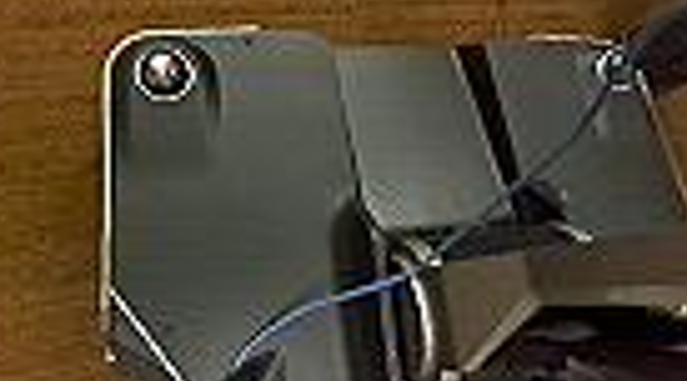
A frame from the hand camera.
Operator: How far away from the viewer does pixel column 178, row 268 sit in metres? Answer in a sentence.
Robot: That's 0.394 m.
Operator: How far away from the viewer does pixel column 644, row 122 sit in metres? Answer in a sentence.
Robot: That's 0.580 m.
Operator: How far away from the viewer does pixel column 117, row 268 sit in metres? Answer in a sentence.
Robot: That's 0.384 m.
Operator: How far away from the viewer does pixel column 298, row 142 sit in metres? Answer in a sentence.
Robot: That's 0.446 m.
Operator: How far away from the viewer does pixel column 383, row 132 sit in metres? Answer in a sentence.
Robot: That's 0.514 m.
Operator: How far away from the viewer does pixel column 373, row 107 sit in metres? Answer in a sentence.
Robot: That's 0.522 m.
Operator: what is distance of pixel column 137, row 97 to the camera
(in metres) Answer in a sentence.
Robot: The depth is 0.419 m.
